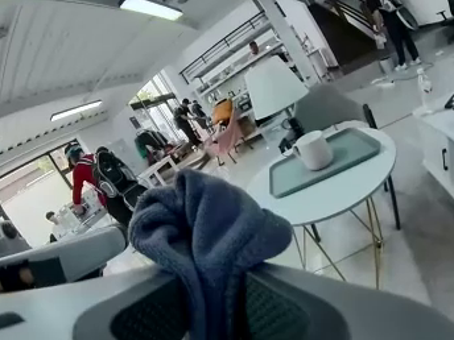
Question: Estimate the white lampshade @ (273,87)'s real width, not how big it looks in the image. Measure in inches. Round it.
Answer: 7 in.

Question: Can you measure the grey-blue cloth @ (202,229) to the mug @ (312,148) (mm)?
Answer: 495 mm.

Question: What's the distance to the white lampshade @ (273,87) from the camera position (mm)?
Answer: 598 mm.

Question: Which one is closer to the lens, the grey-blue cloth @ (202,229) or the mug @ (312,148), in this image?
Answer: The grey-blue cloth.

